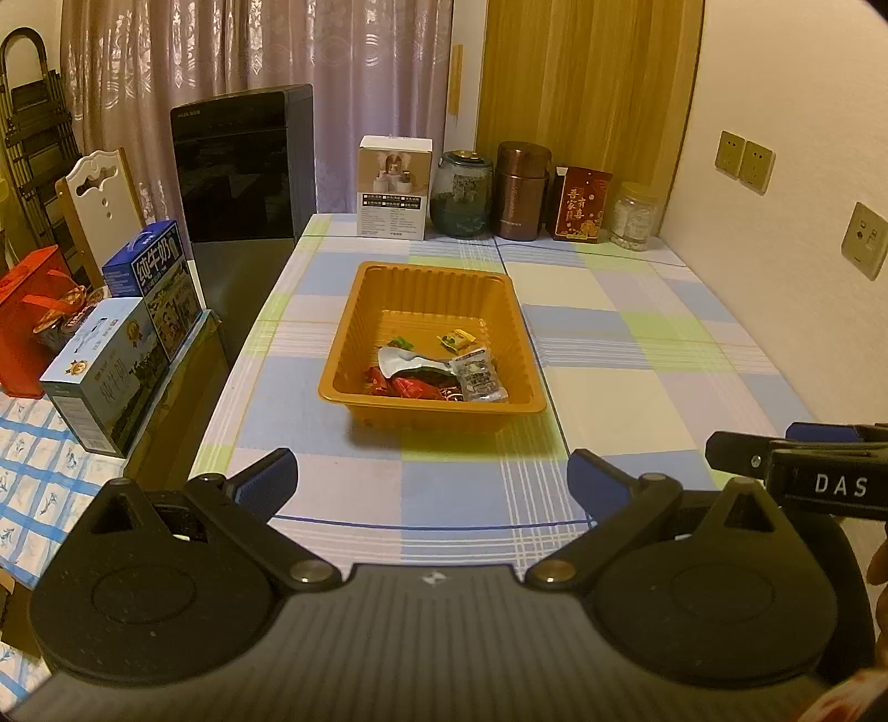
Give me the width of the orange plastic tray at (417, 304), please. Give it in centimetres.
21.5 cm.
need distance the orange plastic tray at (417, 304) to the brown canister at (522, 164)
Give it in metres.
0.386 m.
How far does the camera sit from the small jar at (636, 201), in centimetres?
79.0 cm.
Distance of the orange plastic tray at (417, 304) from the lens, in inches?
23.4 in.
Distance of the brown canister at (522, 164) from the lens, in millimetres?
739 mm.
